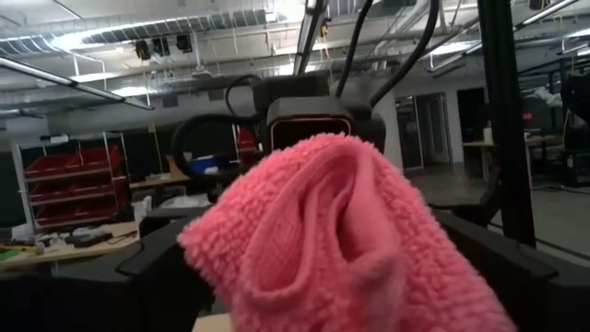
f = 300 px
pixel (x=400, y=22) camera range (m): 4.20
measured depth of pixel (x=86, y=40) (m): 3.31
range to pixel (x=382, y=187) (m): 0.07
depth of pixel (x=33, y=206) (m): 3.58
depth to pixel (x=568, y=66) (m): 4.56
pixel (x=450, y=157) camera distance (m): 4.99
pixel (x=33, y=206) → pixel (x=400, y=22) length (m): 5.34
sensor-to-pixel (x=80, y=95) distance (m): 4.24
